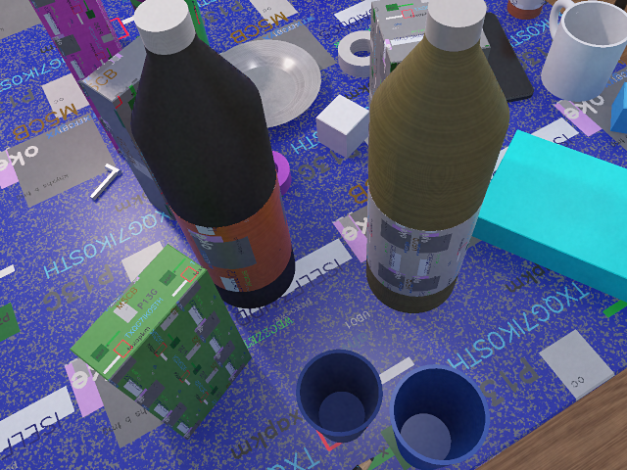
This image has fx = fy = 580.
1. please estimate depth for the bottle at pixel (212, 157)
The depth is 36.0 cm.
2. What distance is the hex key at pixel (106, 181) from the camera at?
The depth is 64.3 cm.
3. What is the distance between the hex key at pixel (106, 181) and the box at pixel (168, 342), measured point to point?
32.2 cm
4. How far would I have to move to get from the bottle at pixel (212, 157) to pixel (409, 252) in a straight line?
Straight line: 17.4 cm.
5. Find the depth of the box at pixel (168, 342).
Depth: 38.2 cm.
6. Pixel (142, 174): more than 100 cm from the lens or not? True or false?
false
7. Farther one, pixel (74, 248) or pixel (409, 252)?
Looks like pixel (74, 248).
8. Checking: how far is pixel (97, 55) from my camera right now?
It's 55.7 cm away.
